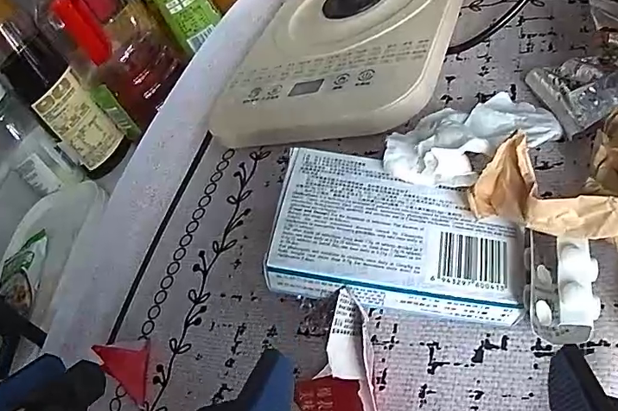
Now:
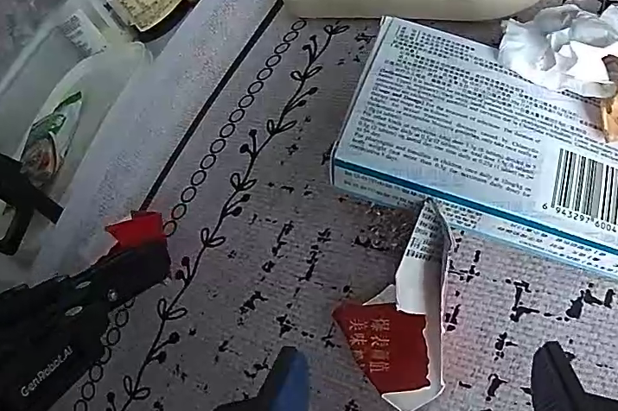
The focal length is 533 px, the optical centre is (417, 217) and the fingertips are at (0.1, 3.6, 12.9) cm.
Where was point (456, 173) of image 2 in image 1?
[360, 264]
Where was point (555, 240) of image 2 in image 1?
[447, 303]
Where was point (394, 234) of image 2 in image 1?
[325, 320]
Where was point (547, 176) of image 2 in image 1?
[432, 255]
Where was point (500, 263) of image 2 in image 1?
[414, 331]
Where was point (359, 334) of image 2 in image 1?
[308, 402]
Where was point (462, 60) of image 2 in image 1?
[356, 175]
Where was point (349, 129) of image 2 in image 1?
[275, 243]
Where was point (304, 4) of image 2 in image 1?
[230, 136]
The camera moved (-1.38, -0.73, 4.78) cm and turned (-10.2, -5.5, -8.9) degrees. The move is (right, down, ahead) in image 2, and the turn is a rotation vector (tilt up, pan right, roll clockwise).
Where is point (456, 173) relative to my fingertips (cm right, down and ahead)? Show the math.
Match in image 1: (360, 264)
Lens distortion: small
Without the rotation = (360, 264) rotated by (10.2, 5.5, 8.9) degrees = (412, 164)
Disparity in x = 412 − 456 = -44 px
Pixels from centre = 412 − 417 = -5 px
Depth = (focal length × move right − pixels from centre × move ahead) ÷ disparity = (533 × (-1.38) − (-5) × 4.78) ÷ (-44) = (-735.54 − (-23.9)) ÷ (-44) = -711.64 ÷ (-44) = 16.2 cm
Right of the camera = (x − centre x) × depth ÷ focal length = (456 − 417) × 16.2 ÷ 533 = 1.2 cm
Down from the camera = (y − centre y) × depth ÷ focal length = (173 − 217) × 16.2 ÷ 533 = -1.3 cm
From the fingertips = (right, down, depth) − fingertips = (1.2, -1.3, 16.2) − (0.1, 3.6, 12.9) = (1.1, -4.9, 3.3) cm
Between the fingers? no
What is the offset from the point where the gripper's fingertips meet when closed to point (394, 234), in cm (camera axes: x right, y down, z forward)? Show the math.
Match in image 1: (325, 320)
Lens distortion: too large to triangulate
Estimated depth ≈ 21.3 cm
Right of the camera = (x − centre x) × depth ÷ focal length = (394 − 417) × 21.3 ÷ 533 = -0.9 cm
Down from the camera = (y − centre y) × depth ÷ focal length = (234 − 217) × 21.3 ÷ 533 = 0.7 cm
From the fingertips = (right, down, depth) − fingertips = (-0.9, 0.7, 21.3) − (0.1, 3.6, 12.9) = (-1.0, -2.9, 8.4) cm
Between the fingers? no
